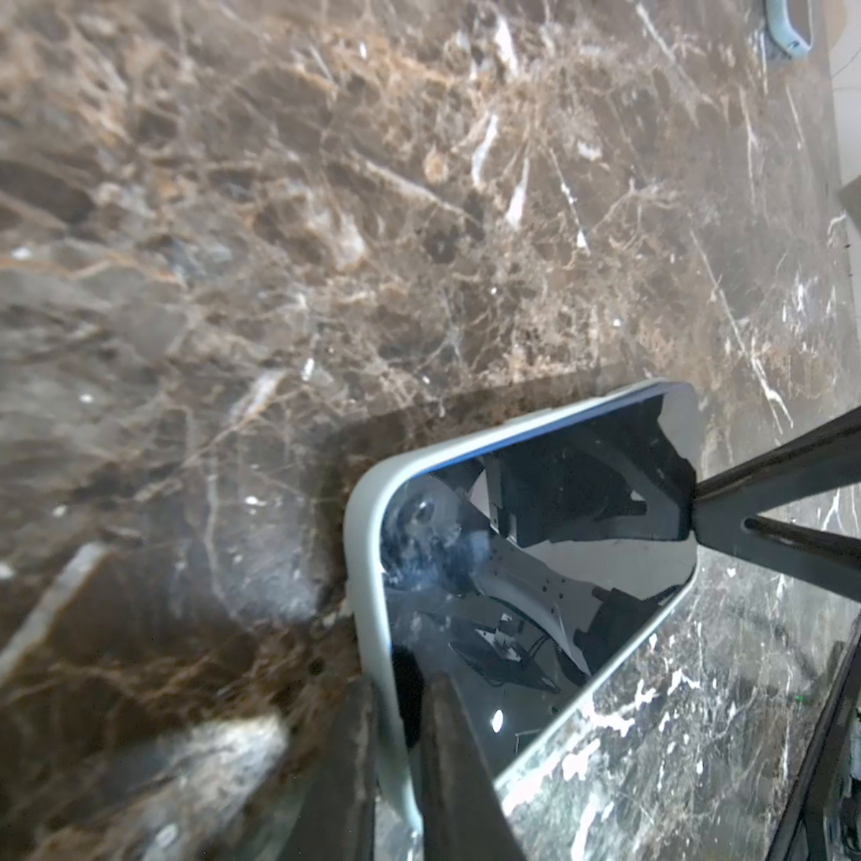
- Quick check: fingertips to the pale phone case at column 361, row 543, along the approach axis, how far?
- 1.1 cm
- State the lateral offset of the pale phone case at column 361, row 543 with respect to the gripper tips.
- Left: 0.6 cm
